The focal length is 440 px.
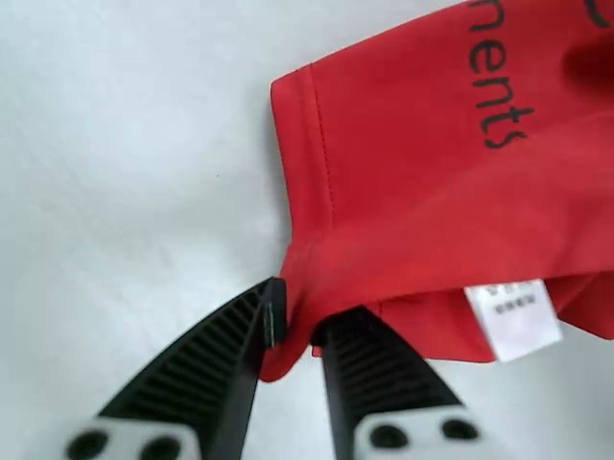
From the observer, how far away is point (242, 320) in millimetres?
111

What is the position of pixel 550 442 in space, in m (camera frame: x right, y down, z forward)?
(0.132, 0.114, 0.227)

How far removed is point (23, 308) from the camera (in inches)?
8.58

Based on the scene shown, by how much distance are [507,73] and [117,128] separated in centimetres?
15.3

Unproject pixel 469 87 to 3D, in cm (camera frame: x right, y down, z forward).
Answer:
(6.2, -4.9, 15.7)

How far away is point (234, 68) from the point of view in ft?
0.562

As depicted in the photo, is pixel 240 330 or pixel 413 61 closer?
pixel 240 330

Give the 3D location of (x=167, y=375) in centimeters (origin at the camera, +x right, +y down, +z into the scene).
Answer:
(-2.7, 3.1, 9.0)

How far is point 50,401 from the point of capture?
240 millimetres

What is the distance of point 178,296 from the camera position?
0.214 meters

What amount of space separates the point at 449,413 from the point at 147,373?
59 mm

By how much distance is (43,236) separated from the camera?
0.673 feet

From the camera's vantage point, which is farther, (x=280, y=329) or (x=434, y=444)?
(x=280, y=329)

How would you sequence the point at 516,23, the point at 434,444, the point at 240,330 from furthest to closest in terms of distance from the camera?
the point at 516,23
the point at 240,330
the point at 434,444

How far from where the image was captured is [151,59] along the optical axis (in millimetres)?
170

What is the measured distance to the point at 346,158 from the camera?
0.539ft

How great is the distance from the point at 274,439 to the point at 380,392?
176 mm

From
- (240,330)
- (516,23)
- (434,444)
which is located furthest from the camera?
(516,23)

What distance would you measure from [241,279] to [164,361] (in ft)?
0.375

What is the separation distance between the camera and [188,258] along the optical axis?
0.206 meters

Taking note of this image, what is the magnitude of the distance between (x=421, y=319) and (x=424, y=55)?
0.100 m

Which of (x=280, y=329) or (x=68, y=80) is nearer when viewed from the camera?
(x=280, y=329)

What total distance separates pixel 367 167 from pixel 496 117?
48mm
